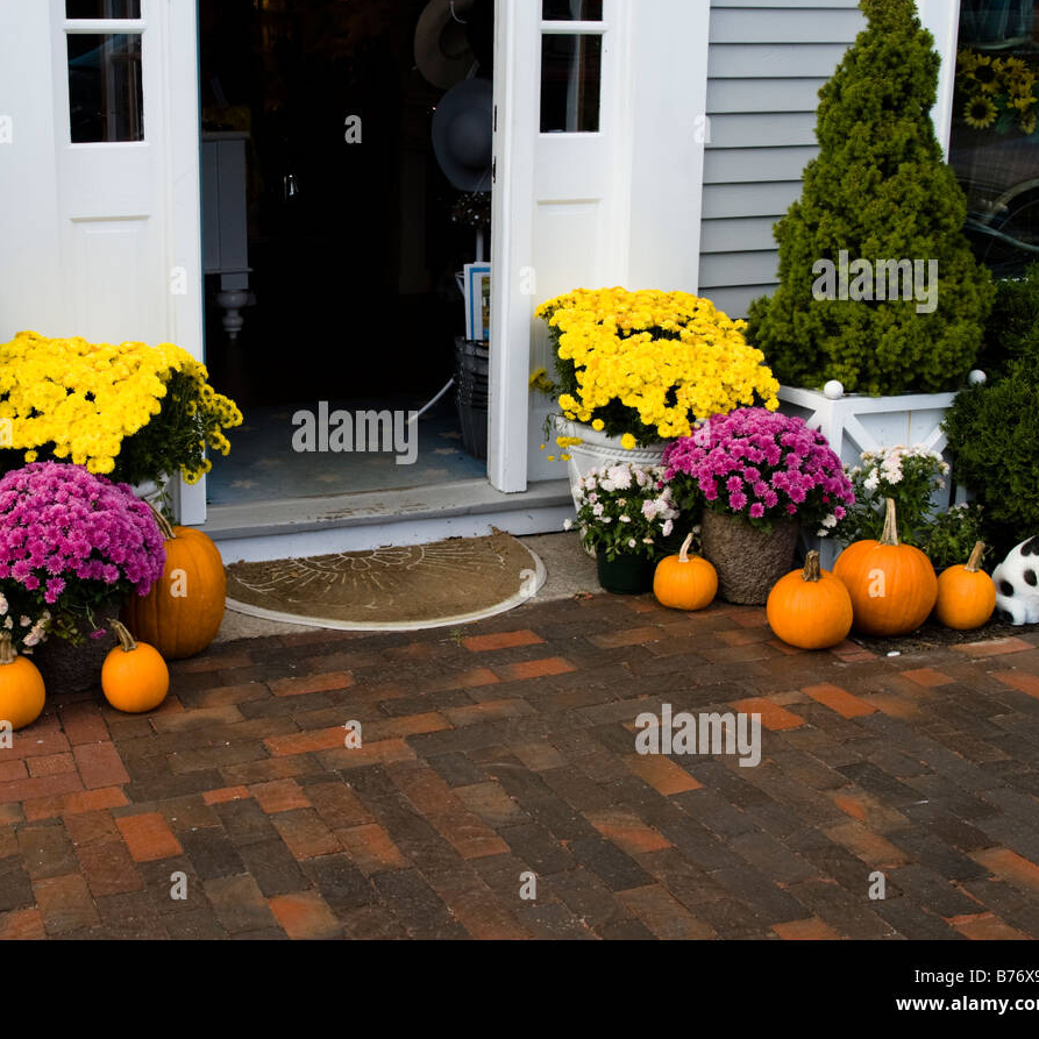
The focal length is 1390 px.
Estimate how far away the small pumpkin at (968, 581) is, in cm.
460.5
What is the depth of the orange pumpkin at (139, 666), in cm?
397.1
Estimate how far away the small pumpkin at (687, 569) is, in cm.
475.0
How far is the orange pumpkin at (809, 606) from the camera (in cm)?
439.5
